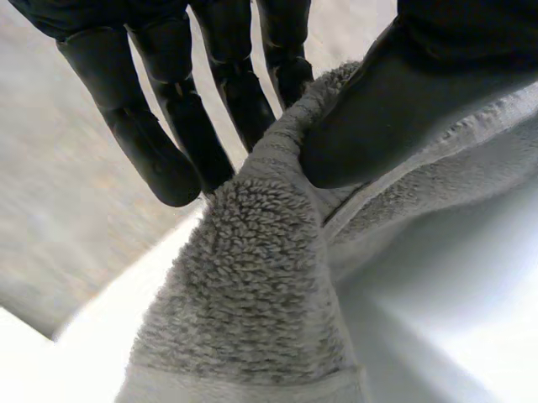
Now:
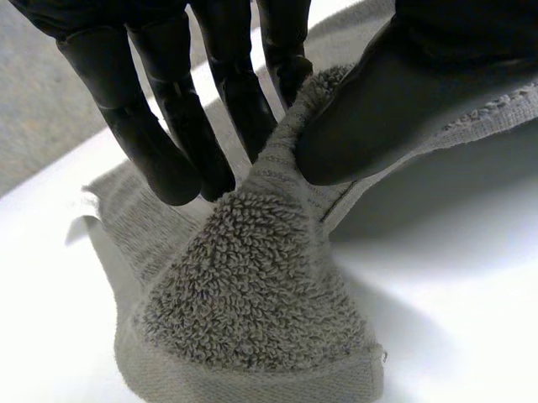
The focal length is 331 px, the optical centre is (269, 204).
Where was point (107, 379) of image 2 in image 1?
out of view
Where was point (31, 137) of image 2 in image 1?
[150, 221]
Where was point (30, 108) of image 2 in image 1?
[150, 197]
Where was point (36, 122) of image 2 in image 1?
[154, 209]
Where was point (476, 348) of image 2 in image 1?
out of view
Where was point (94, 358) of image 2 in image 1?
out of view
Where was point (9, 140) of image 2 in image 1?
[134, 226]
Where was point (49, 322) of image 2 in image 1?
out of view
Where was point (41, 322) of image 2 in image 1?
out of view
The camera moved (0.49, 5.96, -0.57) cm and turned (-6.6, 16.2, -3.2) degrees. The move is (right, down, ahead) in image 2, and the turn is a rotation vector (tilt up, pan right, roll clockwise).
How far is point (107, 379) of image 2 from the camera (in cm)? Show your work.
Match in image 1: out of view, so can't triangulate
Estimated depth: about 18.1 cm
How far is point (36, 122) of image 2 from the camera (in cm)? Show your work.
Match in image 1: (154, 209)
Lens distortion: small
With the camera's turn undone = (154, 209) rotated by (6.6, -16.2, 3.2) degrees = (34, 158)
Shift in y = 158 - 122 = 36 px
Pixels from centre = 158 - 204 = -46 px
Depth = (focal length * move down - pixels from centre * move ahead) / shift = (331 * 5.96 - (-46) * (-0.57)) / 36 = (1972.76 - 26.22) / 36 = 1946.54 / 36 = 54.1 cm
